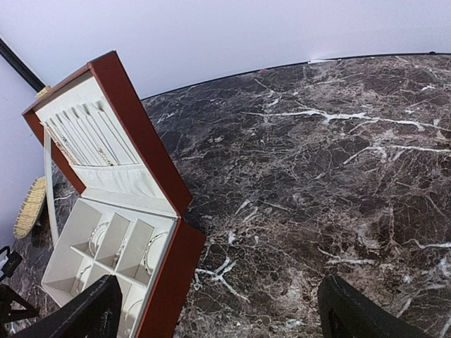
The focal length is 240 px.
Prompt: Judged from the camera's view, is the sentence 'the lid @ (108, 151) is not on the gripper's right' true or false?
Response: true

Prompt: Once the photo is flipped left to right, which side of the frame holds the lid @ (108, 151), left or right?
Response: right

